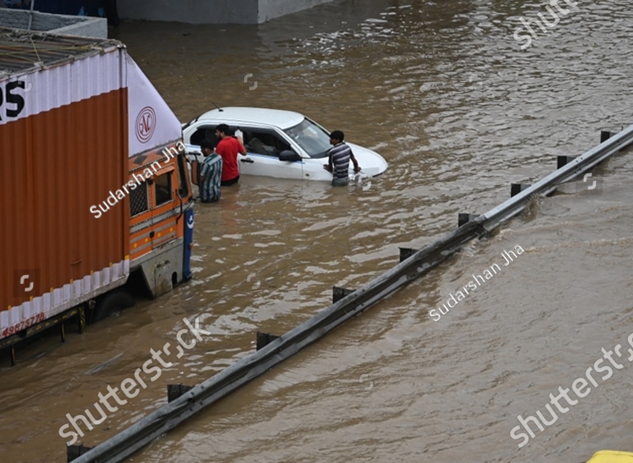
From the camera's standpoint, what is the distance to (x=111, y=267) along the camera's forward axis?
48.0 feet

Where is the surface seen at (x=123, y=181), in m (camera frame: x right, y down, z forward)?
(-2.04, -0.53, 14.60)

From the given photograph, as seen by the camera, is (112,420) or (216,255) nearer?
(112,420)

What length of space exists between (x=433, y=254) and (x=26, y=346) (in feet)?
15.9

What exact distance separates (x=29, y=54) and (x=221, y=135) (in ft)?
19.2

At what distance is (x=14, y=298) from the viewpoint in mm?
13335

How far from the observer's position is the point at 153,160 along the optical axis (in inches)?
595

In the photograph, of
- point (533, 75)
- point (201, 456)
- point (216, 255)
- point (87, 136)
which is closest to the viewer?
point (201, 456)

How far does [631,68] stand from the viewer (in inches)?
1051

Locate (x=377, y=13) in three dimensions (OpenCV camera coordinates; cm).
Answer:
(142, -511, 3219)

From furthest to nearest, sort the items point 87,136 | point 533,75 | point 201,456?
point 533,75 → point 87,136 → point 201,456

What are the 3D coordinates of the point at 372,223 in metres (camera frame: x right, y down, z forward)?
(0.73, -0.11, 17.91)

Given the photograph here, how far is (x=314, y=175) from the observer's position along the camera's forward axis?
19.3 meters

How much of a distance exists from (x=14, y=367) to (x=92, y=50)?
3.26m

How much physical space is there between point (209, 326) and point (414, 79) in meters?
12.0

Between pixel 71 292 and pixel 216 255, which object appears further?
pixel 216 255

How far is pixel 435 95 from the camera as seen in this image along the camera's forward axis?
2465 cm

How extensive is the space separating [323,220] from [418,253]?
239 cm

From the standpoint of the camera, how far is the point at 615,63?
89.0ft

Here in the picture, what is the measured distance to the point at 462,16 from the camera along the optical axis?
3181cm

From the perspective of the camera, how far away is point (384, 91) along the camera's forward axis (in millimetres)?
24835

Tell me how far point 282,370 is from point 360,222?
16.3 feet
